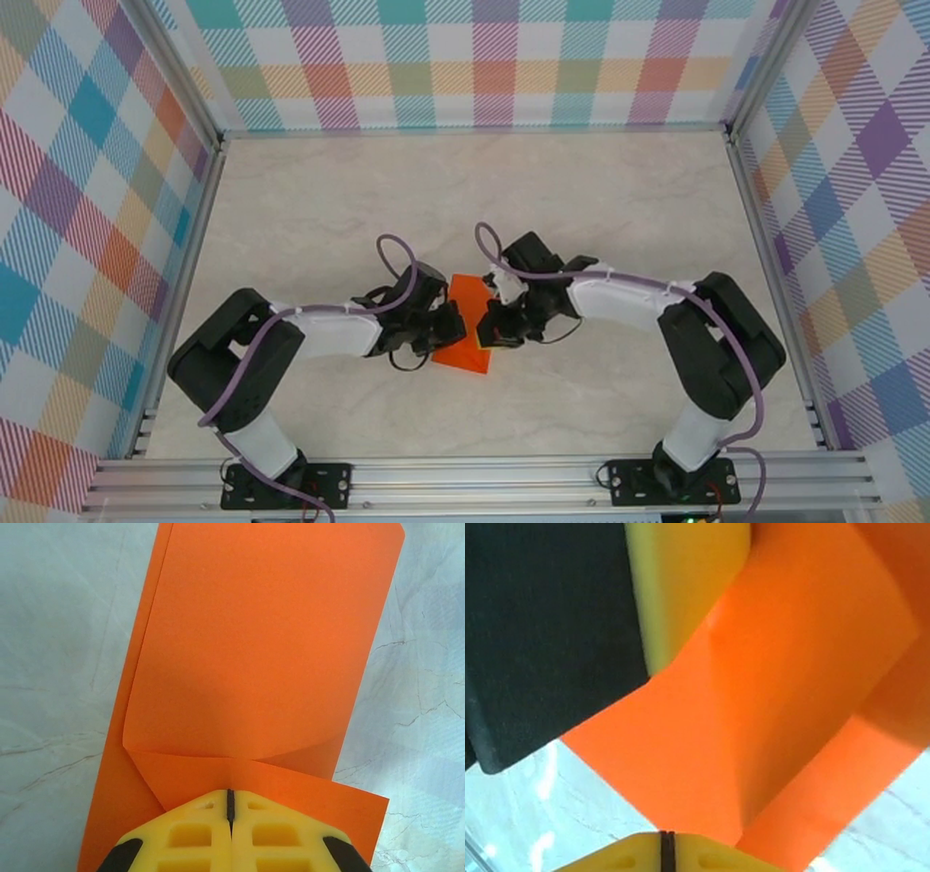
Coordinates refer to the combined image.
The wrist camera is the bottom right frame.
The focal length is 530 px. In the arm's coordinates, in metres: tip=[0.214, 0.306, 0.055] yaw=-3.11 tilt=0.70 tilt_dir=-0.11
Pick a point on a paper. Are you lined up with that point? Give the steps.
Paper: at (831, 580)
Spot straight below the gripper: (792, 757)
Offset right in the image ≈ 0.005 m
Offset up in the image ≈ 0.043 m
Image right, in the arm's axes = (cos(yaw), sin(yaw)) = (cos(-3.11), sin(-3.11)) = (-1.000, -0.032)
Image up, in the arm's axes = (-sin(yaw), cos(yaw)) = (0.032, -1.000)
Move = offset right × image right + offset up × image up = 0.005 × (-1.000, -0.032) + 0.043 × (0.032, -1.000) = (-0.004, -0.043) m
Goal = tip + move = (0.214, 0.306) + (-0.004, -0.043) = (0.210, 0.263) m
Length of the move = √((-0.004)² + (-0.043)²) = 0.043 m
Lined up (within 0.02 m)? 0.043 ≥ 0.02, so no
